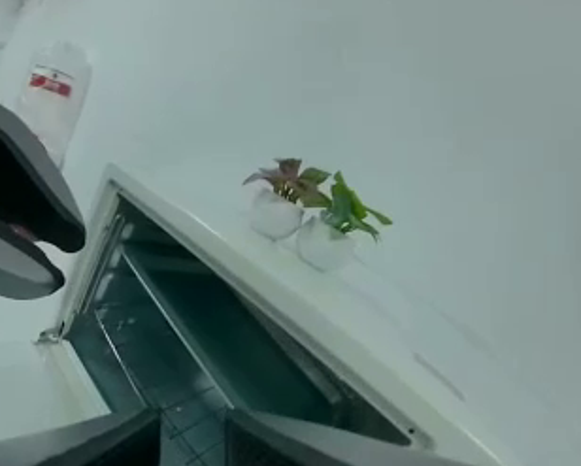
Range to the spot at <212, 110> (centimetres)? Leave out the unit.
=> 75.3
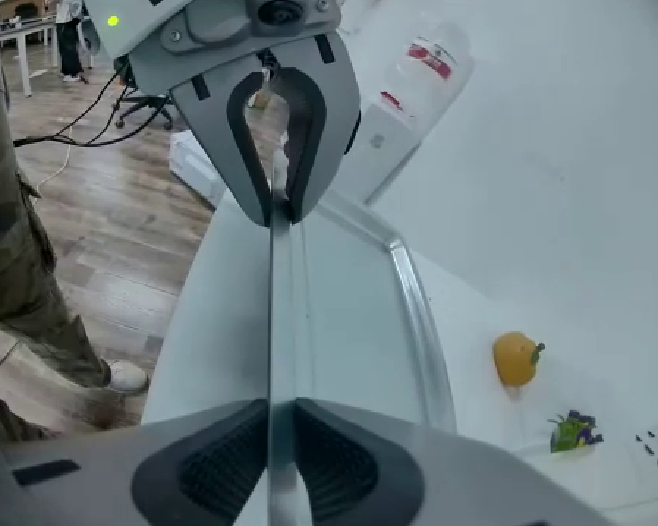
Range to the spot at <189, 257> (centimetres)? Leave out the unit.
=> 93.1
